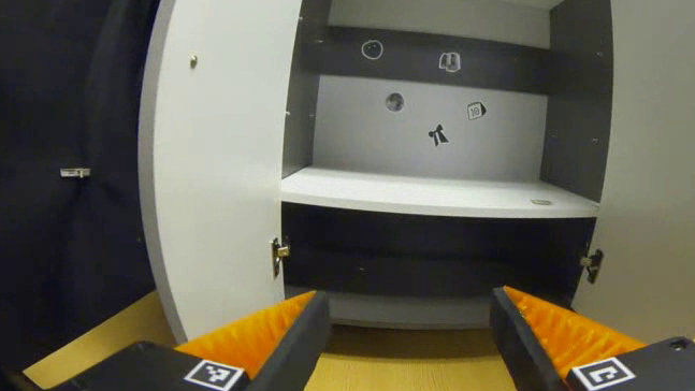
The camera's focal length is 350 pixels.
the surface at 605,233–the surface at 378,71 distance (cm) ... 52.7
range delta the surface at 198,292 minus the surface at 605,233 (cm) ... -11.2
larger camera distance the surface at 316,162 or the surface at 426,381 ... surface at 316,162
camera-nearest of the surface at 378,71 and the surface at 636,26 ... surface at 636,26
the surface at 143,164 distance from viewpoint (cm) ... 19.1
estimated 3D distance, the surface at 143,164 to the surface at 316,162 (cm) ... 51.4
